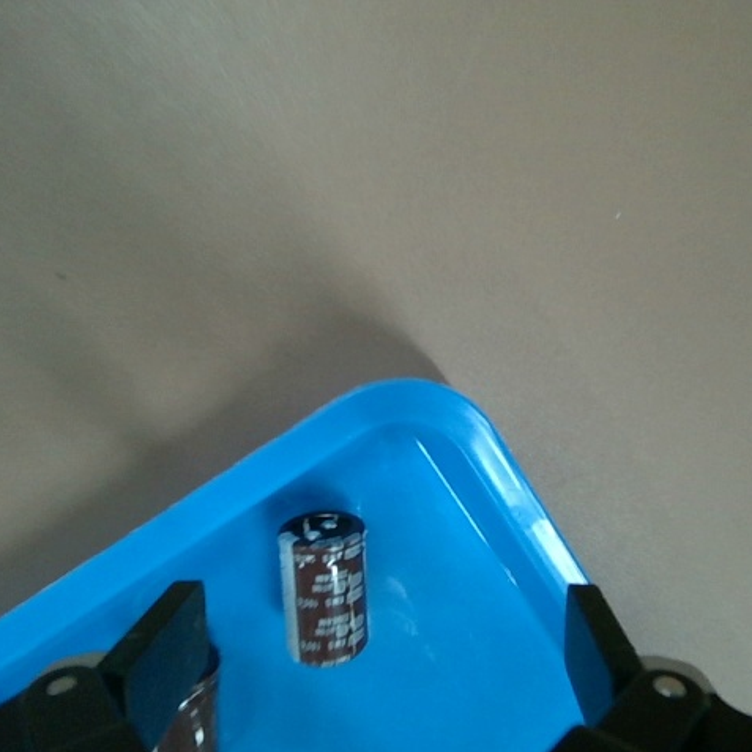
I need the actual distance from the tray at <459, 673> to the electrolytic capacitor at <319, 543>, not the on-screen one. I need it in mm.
96 mm
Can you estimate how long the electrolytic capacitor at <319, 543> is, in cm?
5.2 cm
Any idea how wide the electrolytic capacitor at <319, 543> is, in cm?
2.7 cm
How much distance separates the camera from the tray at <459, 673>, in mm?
251 mm
